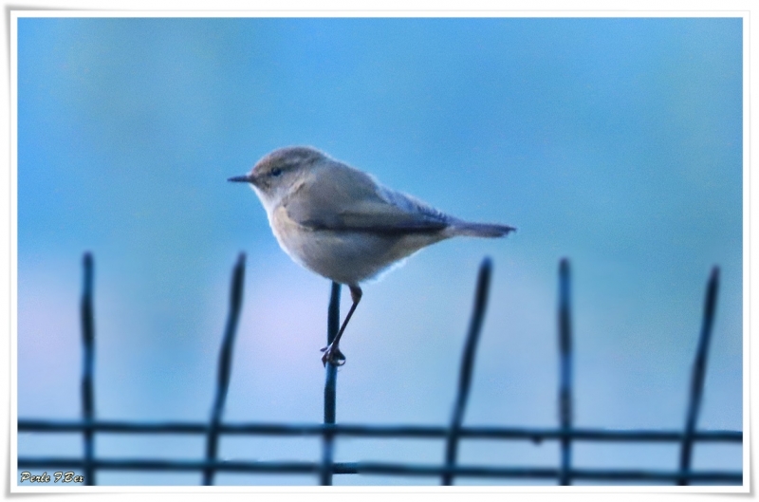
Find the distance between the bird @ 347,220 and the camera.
Its depth is about 41.9 centimeters.
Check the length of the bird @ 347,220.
Maybe 10.5 centimeters.
